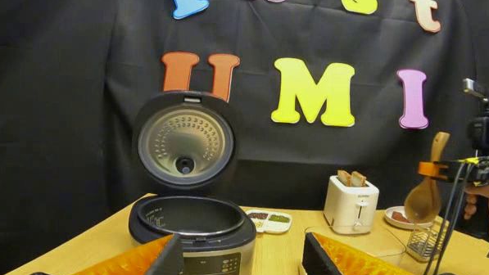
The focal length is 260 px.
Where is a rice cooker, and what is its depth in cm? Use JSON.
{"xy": [194, 236], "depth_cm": 36.8}
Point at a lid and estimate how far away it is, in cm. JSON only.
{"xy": [183, 141], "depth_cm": 54.0}
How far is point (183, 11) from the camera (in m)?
1.010
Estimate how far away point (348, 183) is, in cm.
72.9
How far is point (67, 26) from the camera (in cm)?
74.6
